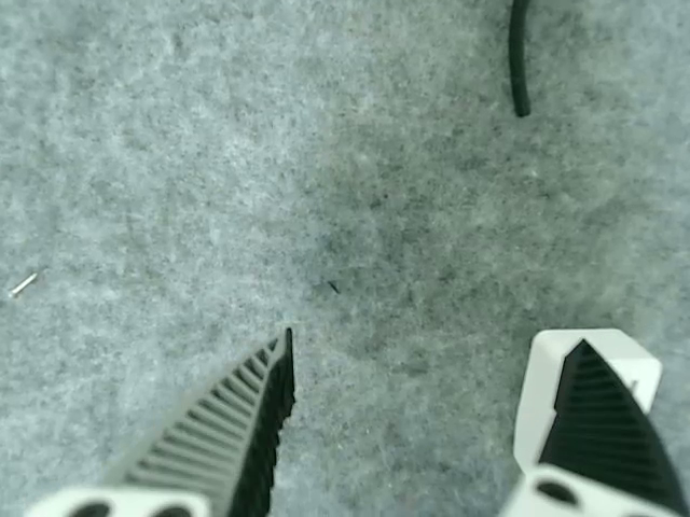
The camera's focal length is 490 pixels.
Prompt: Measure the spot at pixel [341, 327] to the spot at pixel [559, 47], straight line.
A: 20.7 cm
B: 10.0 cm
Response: B: 10.0 cm

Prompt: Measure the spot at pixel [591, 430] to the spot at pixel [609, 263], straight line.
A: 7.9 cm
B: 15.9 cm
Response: A: 7.9 cm

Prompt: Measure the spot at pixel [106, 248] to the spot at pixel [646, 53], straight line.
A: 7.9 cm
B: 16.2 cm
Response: B: 16.2 cm

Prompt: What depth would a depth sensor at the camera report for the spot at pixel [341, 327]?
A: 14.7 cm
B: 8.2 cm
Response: A: 14.7 cm

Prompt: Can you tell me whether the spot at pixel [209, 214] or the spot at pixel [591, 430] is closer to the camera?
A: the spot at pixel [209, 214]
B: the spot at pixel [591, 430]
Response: B: the spot at pixel [591, 430]

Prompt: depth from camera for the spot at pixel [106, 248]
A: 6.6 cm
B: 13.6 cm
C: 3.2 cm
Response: B: 13.6 cm

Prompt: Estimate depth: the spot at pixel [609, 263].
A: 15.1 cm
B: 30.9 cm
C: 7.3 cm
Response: A: 15.1 cm

